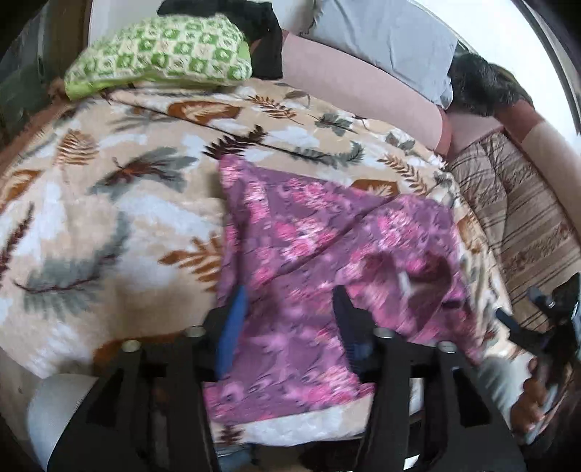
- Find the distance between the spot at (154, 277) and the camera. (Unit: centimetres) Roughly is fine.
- Measured from the camera, the spot at (154, 277) is 19 cm away.
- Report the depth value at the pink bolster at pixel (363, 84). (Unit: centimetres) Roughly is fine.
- The pink bolster at pixel (363, 84) appears at a camera distance of 54 cm.
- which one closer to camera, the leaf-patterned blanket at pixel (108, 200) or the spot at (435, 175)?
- Between the leaf-patterned blanket at pixel (108, 200) and the spot at (435, 175), the lens is nearest to the leaf-patterned blanket at pixel (108, 200).
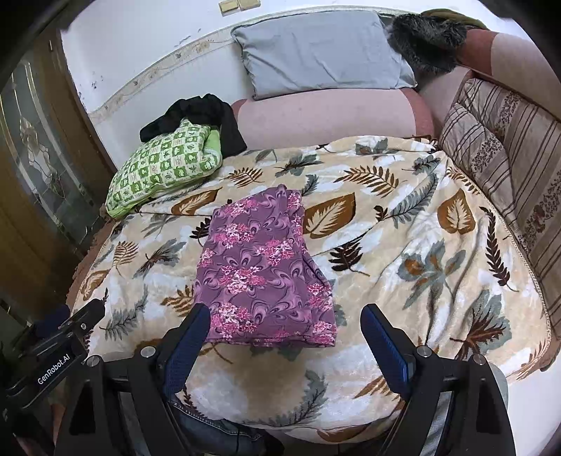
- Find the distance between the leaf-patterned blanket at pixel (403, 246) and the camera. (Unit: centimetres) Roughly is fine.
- Measured from the camera, the leaf-patterned blanket at pixel (403, 246) is 36 cm away.
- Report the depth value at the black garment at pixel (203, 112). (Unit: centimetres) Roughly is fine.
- The black garment at pixel (203, 112) appears at a camera distance of 65 cm.
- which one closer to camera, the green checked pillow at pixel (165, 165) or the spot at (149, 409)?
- Between the green checked pillow at pixel (165, 165) and the spot at (149, 409), the lens is nearest to the spot at (149, 409).
